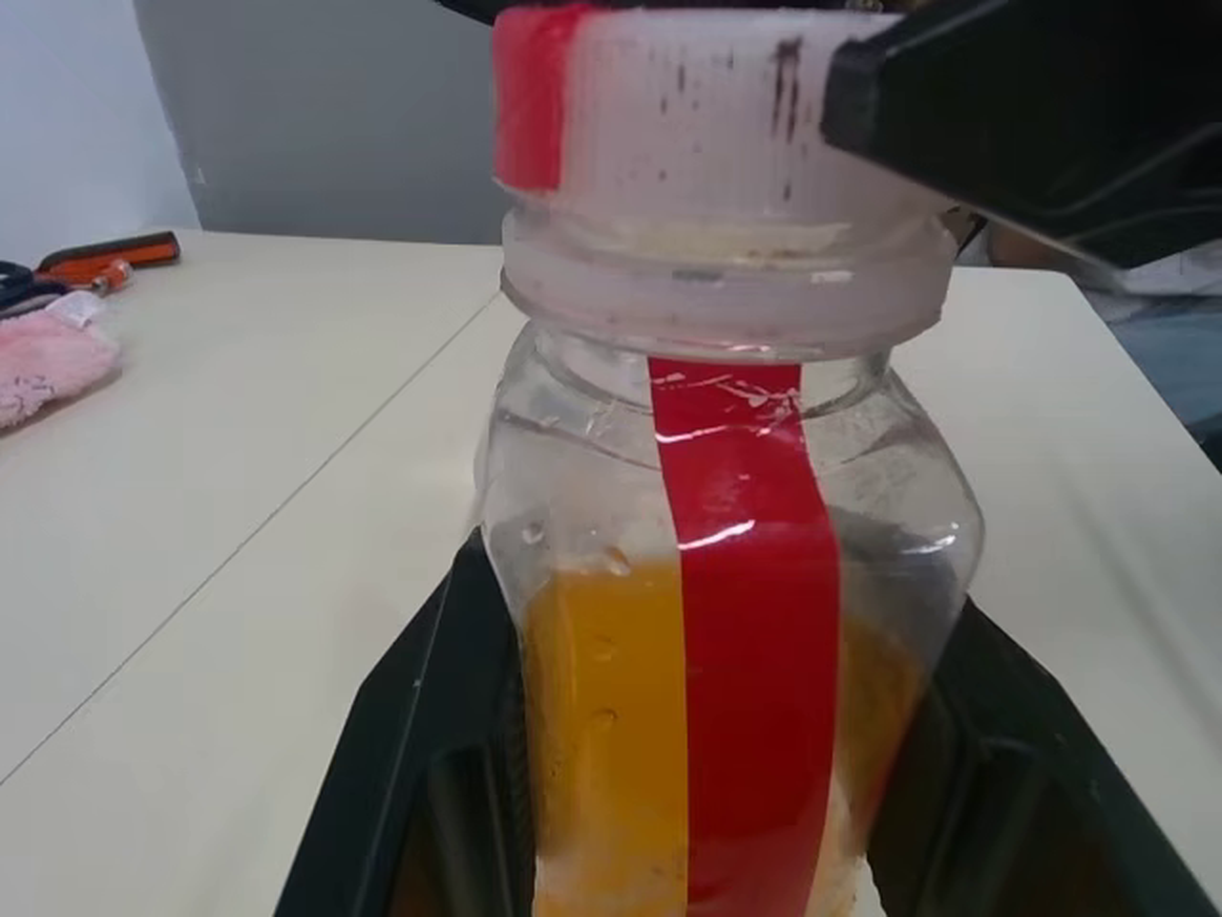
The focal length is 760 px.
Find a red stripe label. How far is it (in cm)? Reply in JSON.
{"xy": [757, 539], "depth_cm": 5.6}
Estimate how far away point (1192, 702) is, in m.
0.23
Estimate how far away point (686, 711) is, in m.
0.06
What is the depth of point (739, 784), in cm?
6.2
